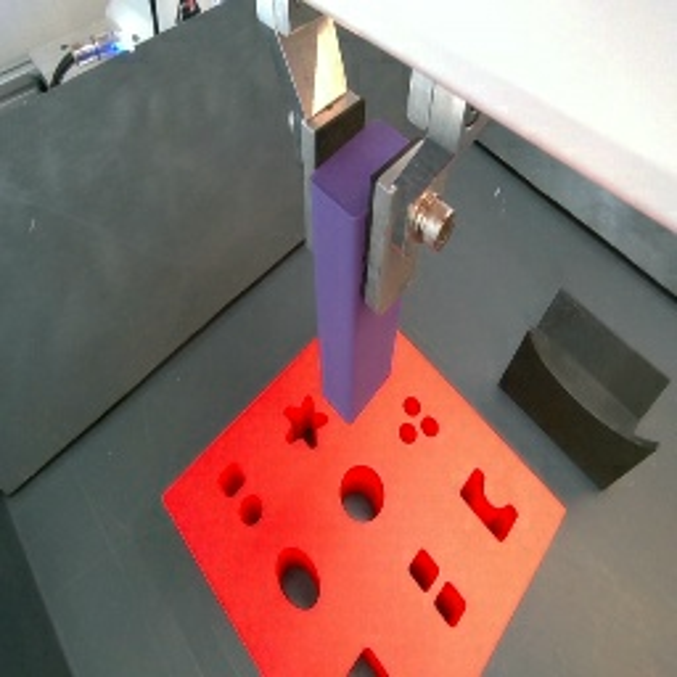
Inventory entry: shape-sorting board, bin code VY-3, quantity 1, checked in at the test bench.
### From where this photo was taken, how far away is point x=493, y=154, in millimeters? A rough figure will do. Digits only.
591

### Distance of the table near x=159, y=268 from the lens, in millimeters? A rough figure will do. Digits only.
407

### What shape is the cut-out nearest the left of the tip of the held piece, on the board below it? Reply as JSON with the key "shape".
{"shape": "star"}

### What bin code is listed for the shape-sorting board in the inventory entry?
The bin code listed is VY-3.

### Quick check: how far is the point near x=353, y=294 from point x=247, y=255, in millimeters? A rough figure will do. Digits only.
334

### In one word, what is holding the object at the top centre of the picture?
Gripper

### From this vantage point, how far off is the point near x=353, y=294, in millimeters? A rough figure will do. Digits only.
147

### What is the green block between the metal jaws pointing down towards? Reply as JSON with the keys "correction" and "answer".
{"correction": "the block between the jaws is purple, not green", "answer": "a red board with holes cut in it"}

